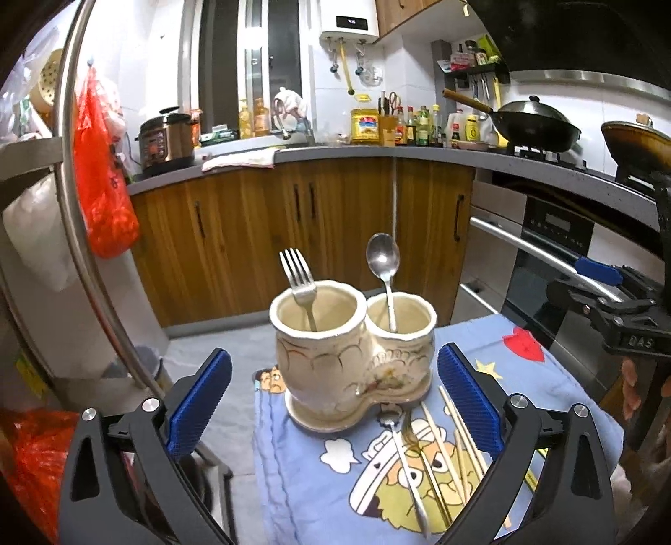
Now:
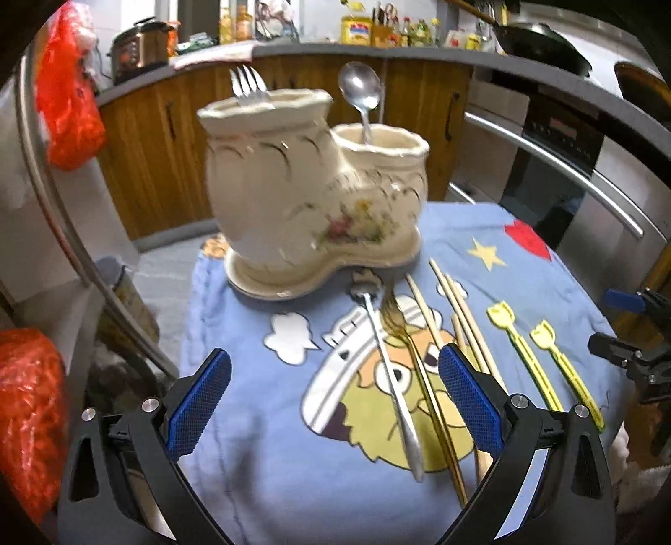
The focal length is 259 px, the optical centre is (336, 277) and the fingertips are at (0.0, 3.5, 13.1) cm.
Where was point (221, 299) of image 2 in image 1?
[284, 428]
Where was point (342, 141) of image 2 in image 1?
[373, 328]
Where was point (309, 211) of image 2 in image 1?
[354, 385]
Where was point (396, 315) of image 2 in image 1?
[412, 435]
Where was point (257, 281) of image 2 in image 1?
[313, 418]
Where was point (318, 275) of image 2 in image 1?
[357, 413]
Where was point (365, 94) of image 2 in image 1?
[388, 269]
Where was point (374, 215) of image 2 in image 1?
[396, 376]
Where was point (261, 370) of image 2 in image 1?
[319, 478]
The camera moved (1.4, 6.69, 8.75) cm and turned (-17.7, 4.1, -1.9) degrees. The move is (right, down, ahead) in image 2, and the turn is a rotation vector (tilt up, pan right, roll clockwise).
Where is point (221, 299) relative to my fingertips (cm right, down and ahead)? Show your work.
Match in image 1: (284, 428)
Lens distortion: significant, but it mostly cancels in the depth
With the camera's turn undone = (284, 428) rotated by (17.7, -4.1, 1.9) degrees = (268, 334)
Shift in x = 268 - 221 = 47 px
Pixels from centre = 268 - 336 = -68 px
Depth = (focal length · move right - pixels from centre · move ahead) / shift = (259 · 1.4 - (-68) · 8.75) / 47 = (362.6 - (-595)) / 47 = 957.6 / 47 = 20.4 cm
Right of the camera ≈ -9.7 cm
Down from the camera ≈ 1.9 cm
From the fingertips = (right, down, depth) - fingertips = (-9.7, 1.9, 20.4) - (0.0, 3.5, 13.1) = (-9.7, -1.6, 7.3) cm
Between the fingers? no
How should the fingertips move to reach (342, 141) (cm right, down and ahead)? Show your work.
Match in image 1: (373, 328)
Lens distortion: too large to triangulate
Depth ≈ 16.1 cm
Right of the camera ≈ 0.4 cm
Down from the camera ≈ -9.4 cm
From the fingertips = (right, down, depth) - fingertips = (0.4, -9.4, 16.1) - (0.0, 3.5, 13.1) = (0.4, -12.9, 3.0) cm
Between the fingers? no
